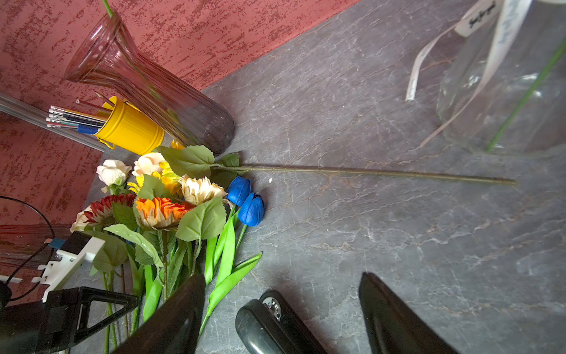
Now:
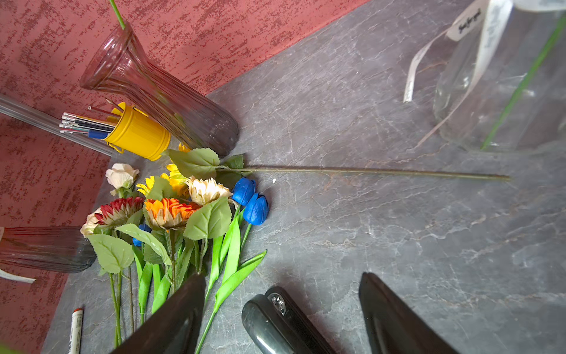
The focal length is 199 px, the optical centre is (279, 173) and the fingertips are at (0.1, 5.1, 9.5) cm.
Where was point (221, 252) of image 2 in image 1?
[215, 253]
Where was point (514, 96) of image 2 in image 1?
[525, 97]
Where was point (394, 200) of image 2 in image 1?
[395, 202]
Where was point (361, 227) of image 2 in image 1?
[360, 229]
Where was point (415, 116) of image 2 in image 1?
[418, 116]
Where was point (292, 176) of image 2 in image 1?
[290, 176]
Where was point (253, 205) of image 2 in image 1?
[248, 205]
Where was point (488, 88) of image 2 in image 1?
[497, 87]
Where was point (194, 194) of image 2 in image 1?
[187, 193]
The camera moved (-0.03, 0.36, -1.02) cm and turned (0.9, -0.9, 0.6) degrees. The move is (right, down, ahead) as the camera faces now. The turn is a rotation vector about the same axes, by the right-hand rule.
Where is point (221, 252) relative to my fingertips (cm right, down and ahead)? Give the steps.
In image 1: (215, 253)
Lens distortion: small
Corrected for the turn = (215, 253) rotated by (-0.9, 0.9, -0.6) degrees = (219, 257)
Parallax in y = 257 − 252 = 5 px, too small to triangulate
Depth ≈ 30.5 cm
Right of the camera ≈ -8.8 cm
Down from the camera ≈ 11.3 cm
Offset = (right, down, depth) − fingertips = (-8.8, 11.3, 30.5) − (0.1, 5.1, 9.5) = (-8.9, 6.2, 21.0) cm
Between the fingers? no
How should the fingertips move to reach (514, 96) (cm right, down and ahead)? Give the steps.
In image 1: (525, 97)
Lens distortion: small
Corrected for the turn = (525, 97) rotated by (-0.9, 0.9, -0.6) degrees = (531, 96)
Parallax in x = 531 − 514 = 17 px
Pixels from centre = 531 − 279 = 252 px
Depth = (focal length × move right − pixels from centre × move ahead) / parallax = (199 × (-0.03) − 252 × (-1.02)) / 17 = (-5.97 − (-257.04)) / 17 = 251.07 / 17 = 14.8 cm
Right of the camera ≈ 17.6 cm
Down from the camera ≈ -5.3 cm
Offset = (right, down, depth) − fingertips = (17.6, -5.3, 14.8) − (0.1, 5.1, 9.5) = (17.5, -10.4, 5.3) cm
Between the fingers? no
